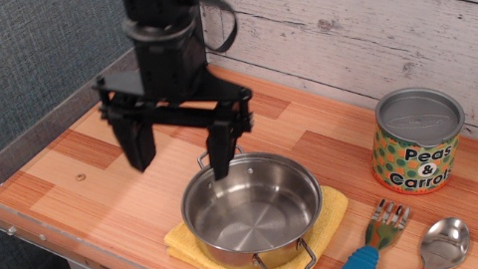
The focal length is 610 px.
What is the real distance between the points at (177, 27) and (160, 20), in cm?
1.1
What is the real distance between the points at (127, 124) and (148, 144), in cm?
3.8
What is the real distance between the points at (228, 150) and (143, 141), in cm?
6.5
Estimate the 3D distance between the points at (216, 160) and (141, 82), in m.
0.069
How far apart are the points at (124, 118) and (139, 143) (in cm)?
2.7
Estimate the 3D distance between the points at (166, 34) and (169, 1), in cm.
1.8
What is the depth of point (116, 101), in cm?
38.9
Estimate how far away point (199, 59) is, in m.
0.389
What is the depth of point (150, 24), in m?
0.340
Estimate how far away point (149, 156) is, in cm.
42.9
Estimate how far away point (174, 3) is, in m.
0.334
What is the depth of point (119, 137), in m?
0.398
